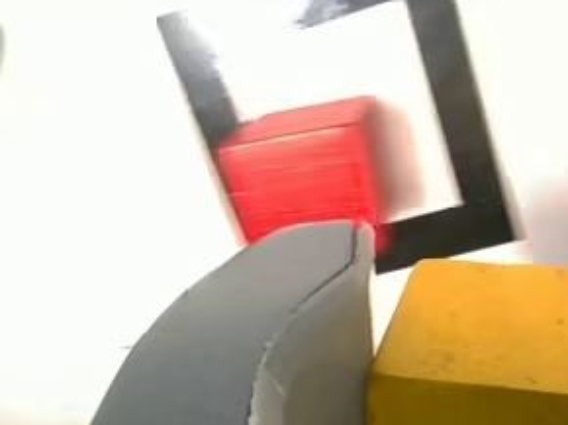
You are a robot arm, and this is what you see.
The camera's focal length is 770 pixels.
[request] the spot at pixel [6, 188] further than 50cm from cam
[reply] No
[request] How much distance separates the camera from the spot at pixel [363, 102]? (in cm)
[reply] 24.5
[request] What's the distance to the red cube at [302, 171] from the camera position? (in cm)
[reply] 22.5
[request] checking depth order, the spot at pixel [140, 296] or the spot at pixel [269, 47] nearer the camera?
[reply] spot at pixel [269, 47]
